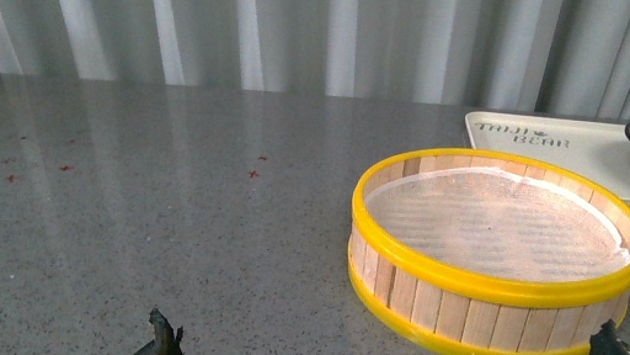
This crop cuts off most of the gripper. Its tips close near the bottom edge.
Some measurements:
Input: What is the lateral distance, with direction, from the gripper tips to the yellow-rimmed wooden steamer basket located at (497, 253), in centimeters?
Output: 12.0 to the right
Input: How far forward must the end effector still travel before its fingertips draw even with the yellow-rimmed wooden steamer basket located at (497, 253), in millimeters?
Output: 257
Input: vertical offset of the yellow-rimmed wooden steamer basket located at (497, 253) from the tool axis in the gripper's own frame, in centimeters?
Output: 13.0 down
